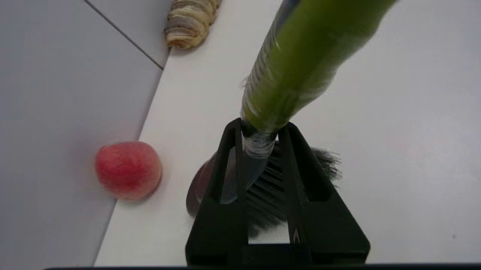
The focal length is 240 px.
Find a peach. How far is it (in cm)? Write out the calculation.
Location: (127, 170)
Endpoints: (123, 142), (135, 200)
Apparent size = sqrt((135 - 123)**2 + (200 - 142)**2) = 59 px
True size ~ 7.2 cm
Depth = focal length * true size / apparent size = 240 * 7.2 / 59 = 29.3 cm
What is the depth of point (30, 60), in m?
0.227
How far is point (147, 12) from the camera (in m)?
0.338
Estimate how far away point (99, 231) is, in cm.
32.3
